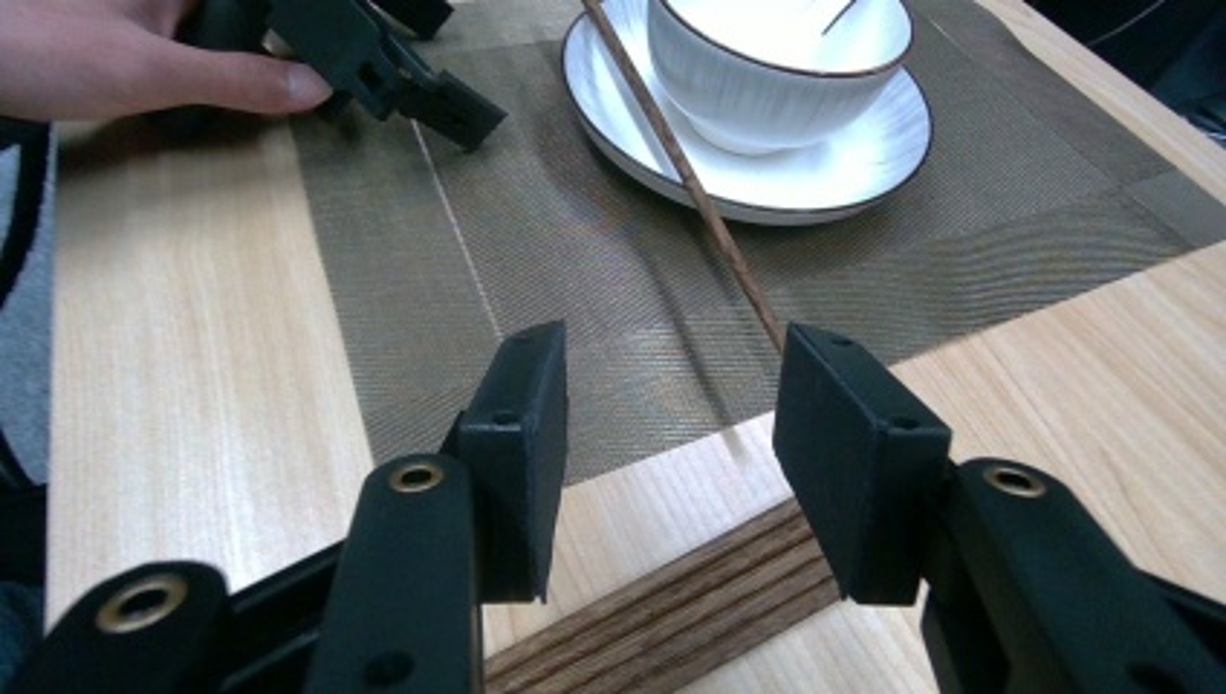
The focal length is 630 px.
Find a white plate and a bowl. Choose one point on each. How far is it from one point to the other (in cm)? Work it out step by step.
White plate: pixel (799, 186), depth ≈ 30.2 cm
Bowl: pixel (776, 67), depth ≈ 23.6 cm
Gap across the image ≈ 4.0 cm
Depth gap = 30.2 − 23.6 = 6.6 cm
Straight-line distance = √(gap across the image² + depth gap²) = √(4.0² + 6.6²) = 7.7 cm
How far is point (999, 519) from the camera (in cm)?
6.3
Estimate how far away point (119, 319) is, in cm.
22.8
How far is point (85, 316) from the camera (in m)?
0.227
